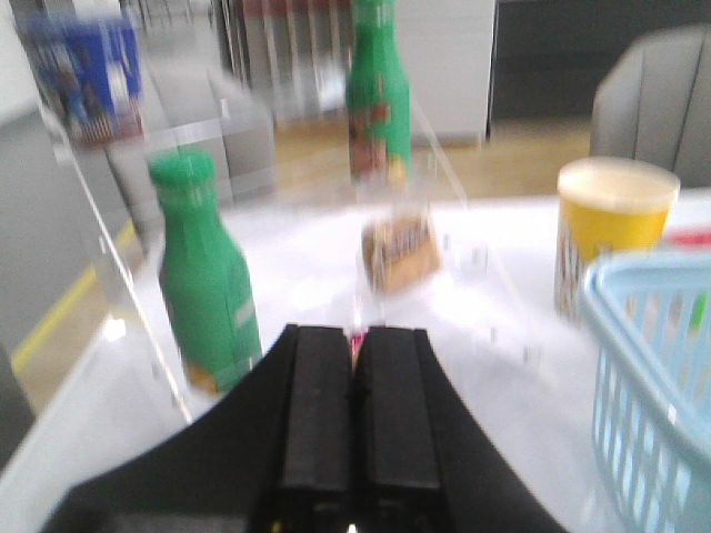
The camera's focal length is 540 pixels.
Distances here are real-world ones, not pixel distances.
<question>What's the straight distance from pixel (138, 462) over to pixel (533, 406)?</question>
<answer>549 millimeters</answer>
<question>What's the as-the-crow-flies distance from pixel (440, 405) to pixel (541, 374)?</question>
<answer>555 millimeters</answer>
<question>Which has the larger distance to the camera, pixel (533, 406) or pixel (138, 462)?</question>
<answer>Pixel (533, 406)</answer>
